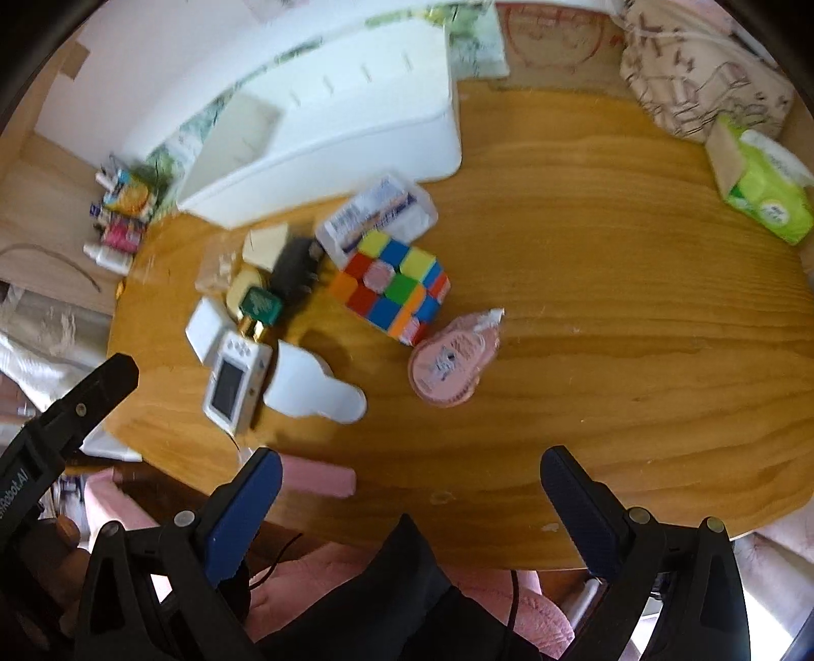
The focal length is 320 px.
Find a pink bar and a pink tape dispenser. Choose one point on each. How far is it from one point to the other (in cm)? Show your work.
Pink bar: at (315, 478), depth ≈ 21.3 cm
Pink tape dispenser: at (452, 360), depth ≈ 20.0 cm
Difference across the image ≈ 13.0 cm
Depth difference = 21.3 − 20.0 = 1.3 cm
Distance = √(difference across the image² + depth difference²) = √(13.0² + 1.3²) = 13.1 cm
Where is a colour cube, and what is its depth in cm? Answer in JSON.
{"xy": [391, 290], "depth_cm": 18.0}
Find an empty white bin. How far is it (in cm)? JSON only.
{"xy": [325, 112], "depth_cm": 30.8}
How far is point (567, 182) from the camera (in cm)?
20.9
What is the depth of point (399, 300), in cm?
17.8
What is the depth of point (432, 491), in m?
0.208
